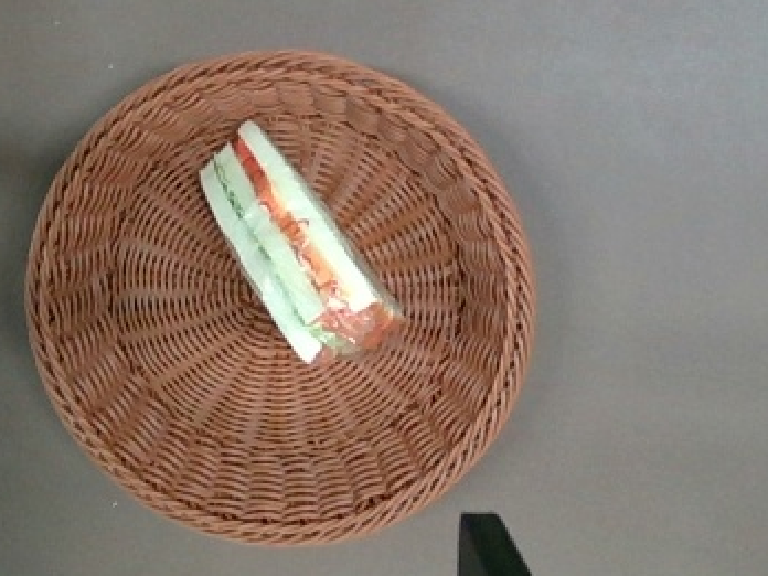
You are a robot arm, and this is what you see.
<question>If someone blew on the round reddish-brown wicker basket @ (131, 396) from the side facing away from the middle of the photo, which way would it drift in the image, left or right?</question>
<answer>Right.</answer>
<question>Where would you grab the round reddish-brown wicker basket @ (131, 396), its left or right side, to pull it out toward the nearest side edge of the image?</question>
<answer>Left.</answer>
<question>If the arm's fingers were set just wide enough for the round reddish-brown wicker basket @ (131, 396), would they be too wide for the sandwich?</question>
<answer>Yes.</answer>
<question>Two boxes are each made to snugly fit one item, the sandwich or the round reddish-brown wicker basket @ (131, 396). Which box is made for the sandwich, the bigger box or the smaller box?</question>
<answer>The smaller box.</answer>
